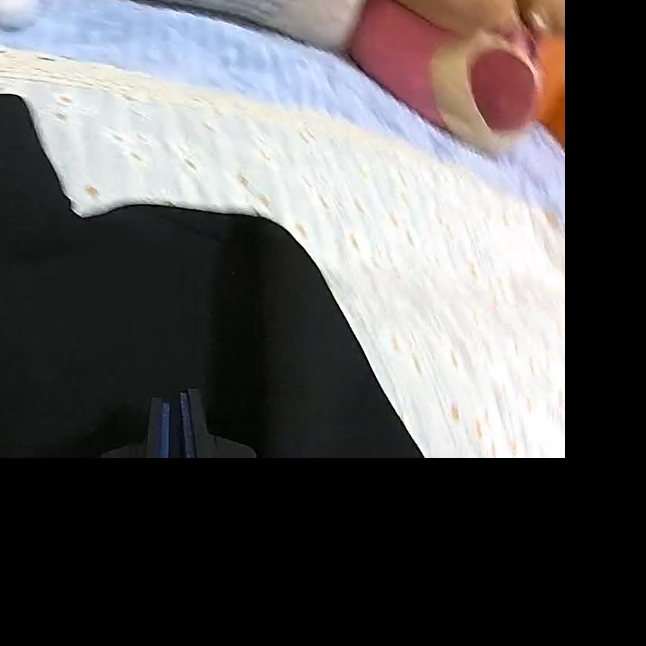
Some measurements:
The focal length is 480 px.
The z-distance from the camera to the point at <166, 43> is 14.1 in.
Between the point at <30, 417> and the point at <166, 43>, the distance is 12.4 in.
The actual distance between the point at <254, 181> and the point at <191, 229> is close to 2.7 in.
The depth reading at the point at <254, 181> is 10.7 in.
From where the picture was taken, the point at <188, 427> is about 3.9 in away.
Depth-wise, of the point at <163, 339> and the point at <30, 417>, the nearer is the point at <30, 417>.
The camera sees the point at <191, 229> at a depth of 8.4 in.
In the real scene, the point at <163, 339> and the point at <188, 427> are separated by 2.7 in, point to point.
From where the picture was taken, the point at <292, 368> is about 6.7 in away.
